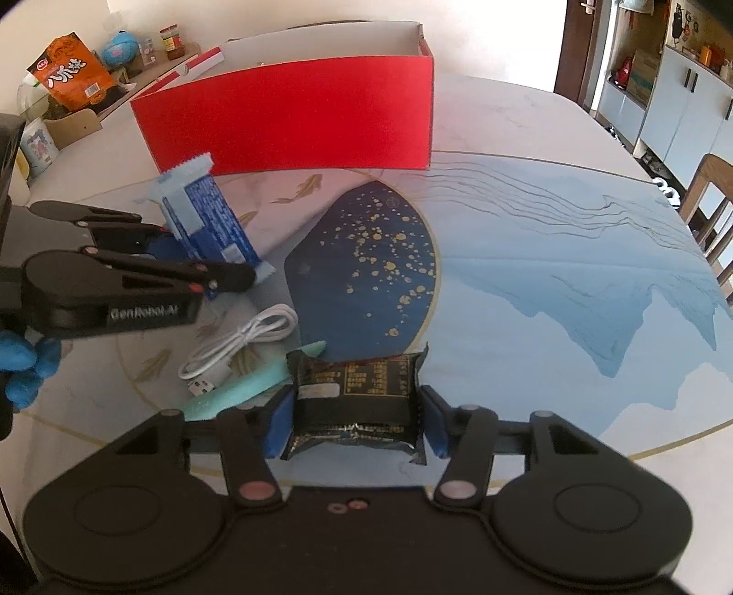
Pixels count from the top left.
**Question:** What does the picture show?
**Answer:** Black grippers hold small packets over a patterned table with a white cable, a teal object and a large red box.

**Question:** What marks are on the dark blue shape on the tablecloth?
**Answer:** It is covered in scattered gold speckles.

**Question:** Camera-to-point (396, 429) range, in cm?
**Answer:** 12.1

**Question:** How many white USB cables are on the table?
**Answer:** There is one white USB cable.

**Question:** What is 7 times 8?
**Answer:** 56

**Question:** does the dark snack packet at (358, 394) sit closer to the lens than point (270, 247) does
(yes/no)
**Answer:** yes

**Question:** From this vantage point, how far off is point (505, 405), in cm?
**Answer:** 16.1

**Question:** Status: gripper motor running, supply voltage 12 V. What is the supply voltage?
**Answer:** 12 V

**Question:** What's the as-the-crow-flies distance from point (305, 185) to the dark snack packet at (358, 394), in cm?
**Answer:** 21.1

